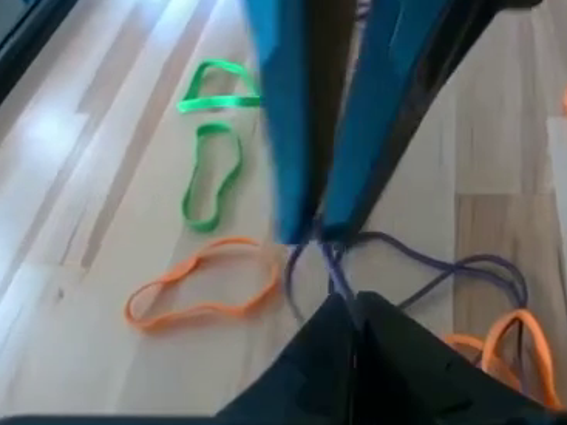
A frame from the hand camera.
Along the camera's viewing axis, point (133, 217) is 274 millimeters out.
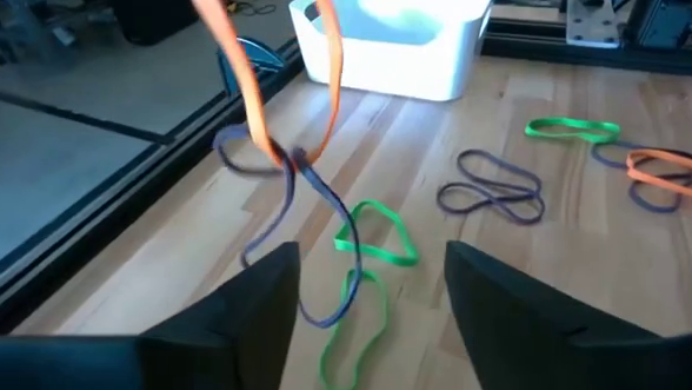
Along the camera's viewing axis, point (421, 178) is 302 millimeters out.
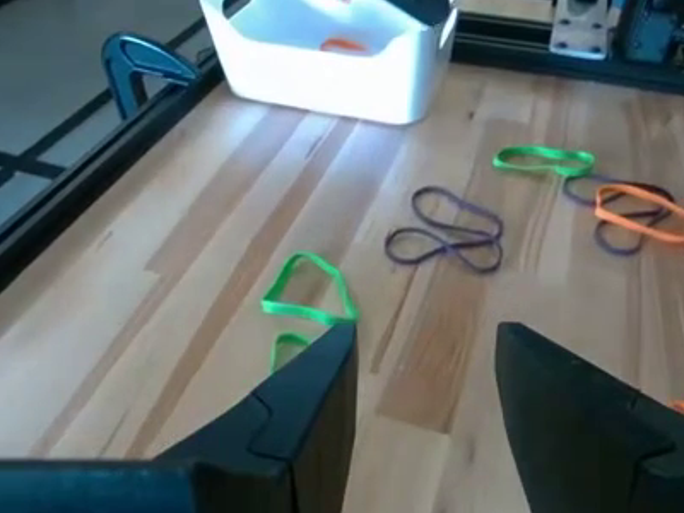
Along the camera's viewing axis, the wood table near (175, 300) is 331 millimeters out.
